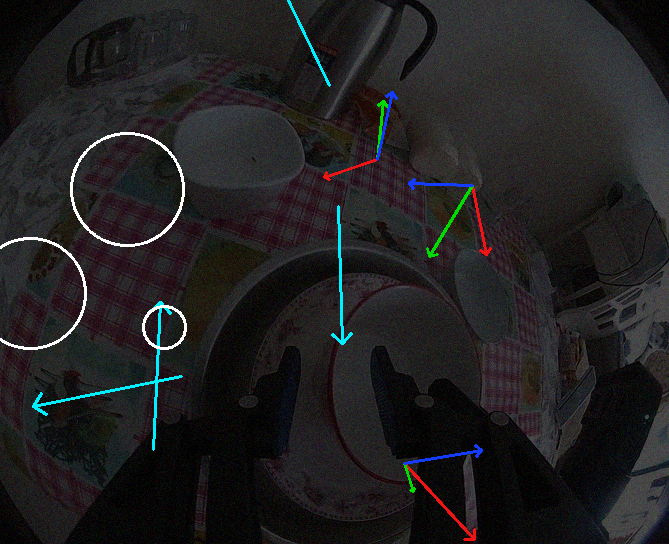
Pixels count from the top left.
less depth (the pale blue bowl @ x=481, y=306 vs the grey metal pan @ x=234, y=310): the grey metal pan
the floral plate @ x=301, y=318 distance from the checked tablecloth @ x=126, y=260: 15.8 cm
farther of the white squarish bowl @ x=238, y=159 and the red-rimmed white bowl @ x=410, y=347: the white squarish bowl
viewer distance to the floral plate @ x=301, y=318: 16.5 cm
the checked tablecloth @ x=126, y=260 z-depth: 16.2 cm
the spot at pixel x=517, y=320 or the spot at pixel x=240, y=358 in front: the spot at pixel x=240, y=358
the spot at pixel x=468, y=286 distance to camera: 28.5 cm
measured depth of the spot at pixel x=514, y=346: 34.9 cm
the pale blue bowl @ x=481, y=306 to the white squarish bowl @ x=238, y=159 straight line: 33.1 cm
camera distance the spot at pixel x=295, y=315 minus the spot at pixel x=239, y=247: -5.3 cm
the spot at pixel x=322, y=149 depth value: 30.2 cm
